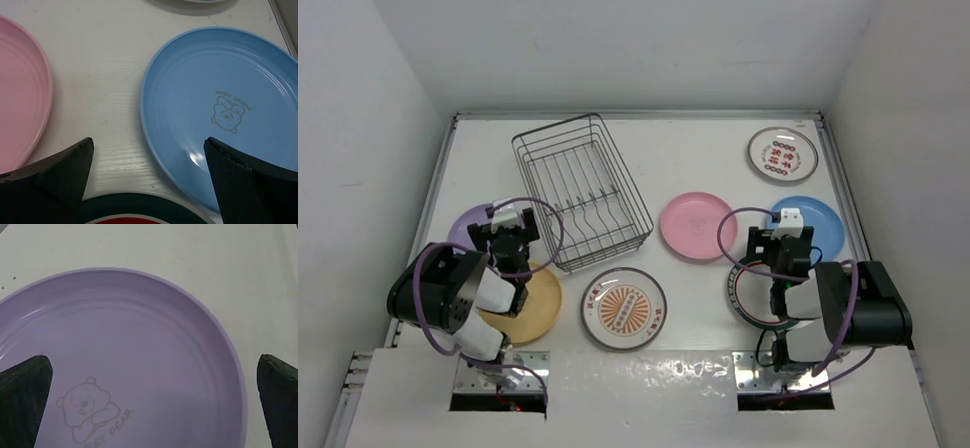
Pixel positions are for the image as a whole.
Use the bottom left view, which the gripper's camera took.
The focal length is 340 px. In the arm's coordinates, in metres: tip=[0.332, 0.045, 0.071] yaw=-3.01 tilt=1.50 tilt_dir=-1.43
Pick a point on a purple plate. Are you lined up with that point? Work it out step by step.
Purple plate: at (101, 399)
Going straight down, the gripper lands at: (167, 422)
Error right in the picture ≈ -0.044 m
Error up in the picture ≈ 0.017 m
Picture right, in the arm's axes = (cos(yaw), sin(yaw)) = (cos(-3.01), sin(-3.01)) = (-0.991, -0.131)
Picture up, in the arm's axes = (-sin(yaw), cos(yaw)) = (0.131, -0.991)
Move = error right × picture right + error up × picture up = -0.044 × (-0.991, -0.131) + 0.017 × (0.131, -0.991) = (0.046, -0.011) m
Goal = tip + move = (0.332, 0.045) + (0.046, -0.011) = (0.378, 0.034) m
Length of the move = √(0.046² + (-0.011)²) = 0.047 m
Lined up (within 0.02 m)? 0.047 ≥ 0.02, so no
